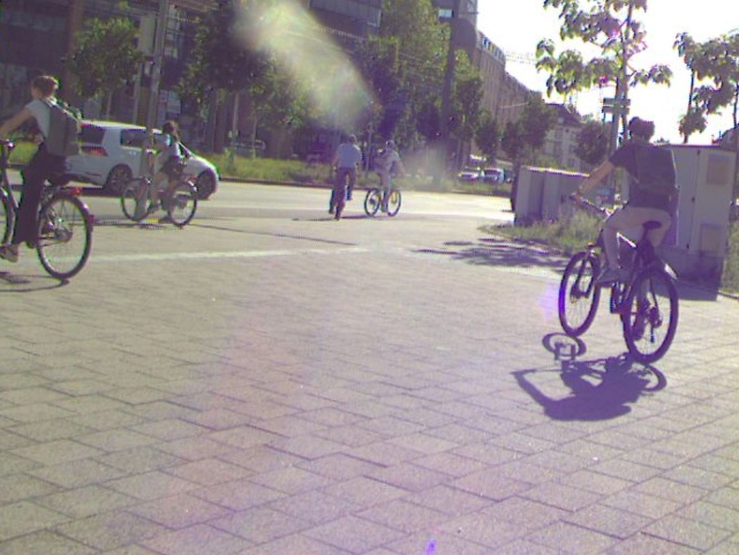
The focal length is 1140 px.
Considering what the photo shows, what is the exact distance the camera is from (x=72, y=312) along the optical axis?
29.1 ft

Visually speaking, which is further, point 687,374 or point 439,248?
point 439,248

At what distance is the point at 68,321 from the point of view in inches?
331

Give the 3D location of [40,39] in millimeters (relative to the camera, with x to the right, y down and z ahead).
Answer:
(-21166, -15172, 78610)

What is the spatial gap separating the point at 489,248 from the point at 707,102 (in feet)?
45.8

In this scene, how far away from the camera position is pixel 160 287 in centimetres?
1048

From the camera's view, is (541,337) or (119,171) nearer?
(541,337)

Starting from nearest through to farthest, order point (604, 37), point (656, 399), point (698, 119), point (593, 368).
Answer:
point (656, 399) → point (593, 368) → point (604, 37) → point (698, 119)

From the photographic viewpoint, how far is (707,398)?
7285mm

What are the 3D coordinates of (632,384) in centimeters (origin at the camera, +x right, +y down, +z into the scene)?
(178, 70, 758)

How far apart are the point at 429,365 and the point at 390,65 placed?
4004 centimetres

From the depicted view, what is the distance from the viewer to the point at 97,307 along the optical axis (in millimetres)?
9032

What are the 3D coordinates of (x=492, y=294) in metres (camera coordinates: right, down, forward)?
(1.35, 0.17, 12.19)

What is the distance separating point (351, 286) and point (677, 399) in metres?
5.24

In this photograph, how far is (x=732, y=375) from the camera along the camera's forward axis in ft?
27.1

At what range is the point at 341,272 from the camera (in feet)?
42.7

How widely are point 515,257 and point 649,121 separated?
890 centimetres

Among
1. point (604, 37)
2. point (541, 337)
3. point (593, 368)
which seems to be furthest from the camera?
point (604, 37)

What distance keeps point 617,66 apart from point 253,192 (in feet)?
38.7

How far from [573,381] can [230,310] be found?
125 inches

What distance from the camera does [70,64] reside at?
6937 cm

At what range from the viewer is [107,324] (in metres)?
8.42

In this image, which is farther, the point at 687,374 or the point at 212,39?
the point at 212,39
